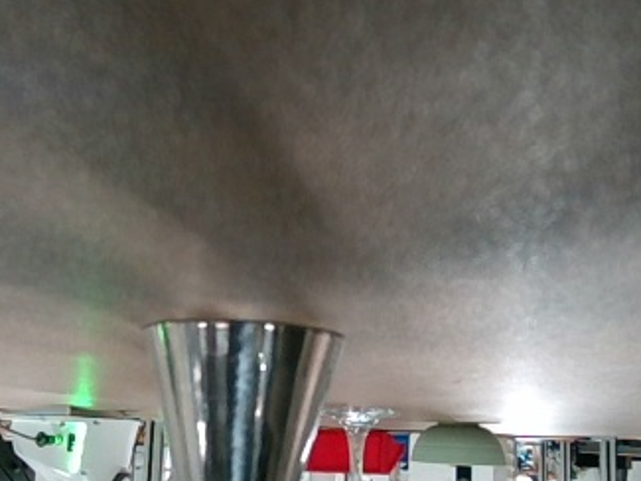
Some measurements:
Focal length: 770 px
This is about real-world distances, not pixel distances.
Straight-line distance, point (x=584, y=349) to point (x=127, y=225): 13 cm.
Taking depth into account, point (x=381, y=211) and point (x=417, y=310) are 6 cm apart.
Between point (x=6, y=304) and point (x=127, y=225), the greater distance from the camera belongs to point (x=6, y=304).
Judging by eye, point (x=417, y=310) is 13 cm from the camera.
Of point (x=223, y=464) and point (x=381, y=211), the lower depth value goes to point (x=381, y=211).
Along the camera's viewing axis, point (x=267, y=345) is 14 cm out.
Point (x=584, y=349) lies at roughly 17 cm from the camera.
